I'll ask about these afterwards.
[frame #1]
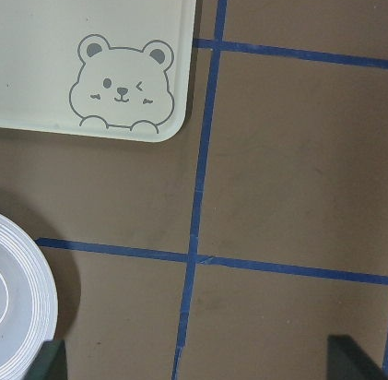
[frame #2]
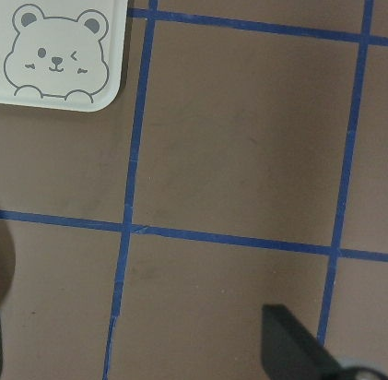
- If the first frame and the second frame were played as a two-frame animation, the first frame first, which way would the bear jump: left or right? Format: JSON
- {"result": "left"}
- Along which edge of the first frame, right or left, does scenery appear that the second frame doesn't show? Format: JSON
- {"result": "left"}
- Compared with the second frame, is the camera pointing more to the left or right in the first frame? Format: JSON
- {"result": "left"}
